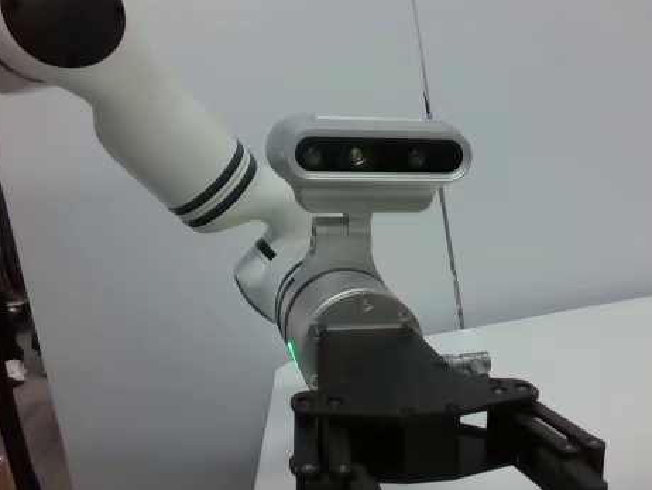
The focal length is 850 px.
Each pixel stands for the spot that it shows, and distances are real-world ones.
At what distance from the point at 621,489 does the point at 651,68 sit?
0.470 meters

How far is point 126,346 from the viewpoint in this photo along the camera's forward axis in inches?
33.88

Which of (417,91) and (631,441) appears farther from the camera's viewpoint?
(417,91)

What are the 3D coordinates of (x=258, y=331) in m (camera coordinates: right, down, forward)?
(-0.066, 0.085, 0.857)

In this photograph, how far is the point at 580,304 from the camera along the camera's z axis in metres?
0.851

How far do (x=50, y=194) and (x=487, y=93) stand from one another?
16.89 inches

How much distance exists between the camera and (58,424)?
876mm

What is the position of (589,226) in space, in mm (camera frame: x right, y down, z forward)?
(262, -18, 838)

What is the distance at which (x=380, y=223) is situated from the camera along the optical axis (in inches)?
33.30

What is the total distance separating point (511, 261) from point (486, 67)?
194mm

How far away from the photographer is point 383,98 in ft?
2.684

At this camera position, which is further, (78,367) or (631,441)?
(78,367)

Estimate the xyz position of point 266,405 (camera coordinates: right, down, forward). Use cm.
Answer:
(-6.0, 16.2, 87.0)

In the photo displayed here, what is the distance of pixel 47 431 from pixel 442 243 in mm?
2434

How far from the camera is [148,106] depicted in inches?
19.68

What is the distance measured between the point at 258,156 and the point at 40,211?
21.3 centimetres

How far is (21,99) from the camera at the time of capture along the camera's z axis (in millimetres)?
820

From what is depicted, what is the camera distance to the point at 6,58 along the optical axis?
456 millimetres

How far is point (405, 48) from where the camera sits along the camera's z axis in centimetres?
81.0

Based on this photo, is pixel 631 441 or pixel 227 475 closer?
pixel 631 441

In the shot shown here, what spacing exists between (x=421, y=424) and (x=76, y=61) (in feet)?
0.919
